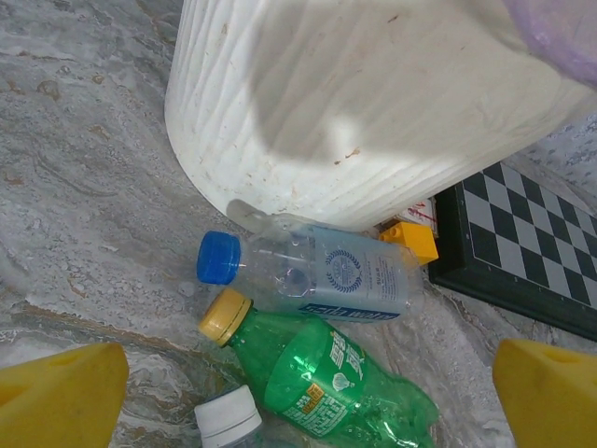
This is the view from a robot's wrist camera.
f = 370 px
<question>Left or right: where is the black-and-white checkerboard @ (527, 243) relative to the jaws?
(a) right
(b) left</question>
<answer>a</answer>
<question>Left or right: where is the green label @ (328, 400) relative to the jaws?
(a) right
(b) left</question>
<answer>a</answer>
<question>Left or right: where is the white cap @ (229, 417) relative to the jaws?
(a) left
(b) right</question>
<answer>a</answer>
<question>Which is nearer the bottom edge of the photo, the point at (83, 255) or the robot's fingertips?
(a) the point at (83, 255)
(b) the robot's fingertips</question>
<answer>b</answer>
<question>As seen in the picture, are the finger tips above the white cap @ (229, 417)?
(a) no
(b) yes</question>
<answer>b</answer>
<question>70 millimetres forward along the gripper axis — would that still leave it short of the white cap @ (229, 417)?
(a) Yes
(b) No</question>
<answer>b</answer>
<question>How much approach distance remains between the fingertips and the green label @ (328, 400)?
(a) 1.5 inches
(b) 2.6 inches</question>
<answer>b</answer>
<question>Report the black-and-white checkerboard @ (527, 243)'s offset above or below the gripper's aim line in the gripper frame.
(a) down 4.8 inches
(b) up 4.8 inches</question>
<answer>a</answer>
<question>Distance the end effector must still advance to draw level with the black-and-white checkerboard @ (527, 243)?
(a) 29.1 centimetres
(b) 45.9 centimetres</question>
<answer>a</answer>
